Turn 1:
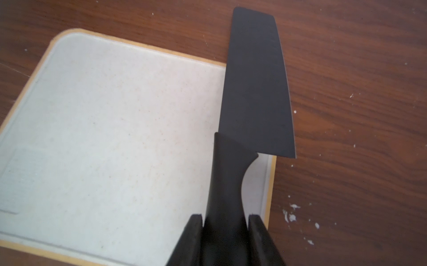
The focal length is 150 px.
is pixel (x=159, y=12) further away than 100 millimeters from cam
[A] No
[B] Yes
[B] Yes

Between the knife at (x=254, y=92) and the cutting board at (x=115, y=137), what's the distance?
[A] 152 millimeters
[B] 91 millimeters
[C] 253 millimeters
[A] 152 millimeters

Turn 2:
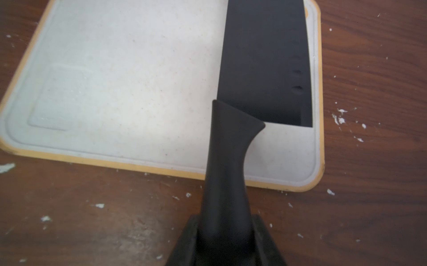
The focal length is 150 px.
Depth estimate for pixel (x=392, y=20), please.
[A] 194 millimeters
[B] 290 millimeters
[A] 194 millimeters

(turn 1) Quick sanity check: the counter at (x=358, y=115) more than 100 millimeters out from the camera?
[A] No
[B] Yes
[B] Yes

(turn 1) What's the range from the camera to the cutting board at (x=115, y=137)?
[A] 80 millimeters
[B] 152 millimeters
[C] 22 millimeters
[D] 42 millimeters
[B] 152 millimeters

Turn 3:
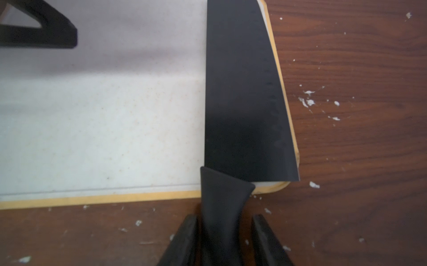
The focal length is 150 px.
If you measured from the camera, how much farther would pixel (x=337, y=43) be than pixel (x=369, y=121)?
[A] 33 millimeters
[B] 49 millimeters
[A] 33 millimeters

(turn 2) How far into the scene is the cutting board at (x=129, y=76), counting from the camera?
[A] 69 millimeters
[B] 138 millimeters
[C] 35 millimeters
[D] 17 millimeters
[B] 138 millimeters

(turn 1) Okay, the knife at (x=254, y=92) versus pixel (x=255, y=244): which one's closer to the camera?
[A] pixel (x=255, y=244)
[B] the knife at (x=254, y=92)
[A] pixel (x=255, y=244)

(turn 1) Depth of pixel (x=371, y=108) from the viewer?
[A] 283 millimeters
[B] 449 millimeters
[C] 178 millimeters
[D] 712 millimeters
[C] 178 millimeters

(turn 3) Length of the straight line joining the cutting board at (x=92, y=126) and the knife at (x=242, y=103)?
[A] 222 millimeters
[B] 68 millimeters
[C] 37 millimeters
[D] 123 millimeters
[D] 123 millimeters

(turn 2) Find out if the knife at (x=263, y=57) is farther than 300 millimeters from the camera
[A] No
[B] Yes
[A] No

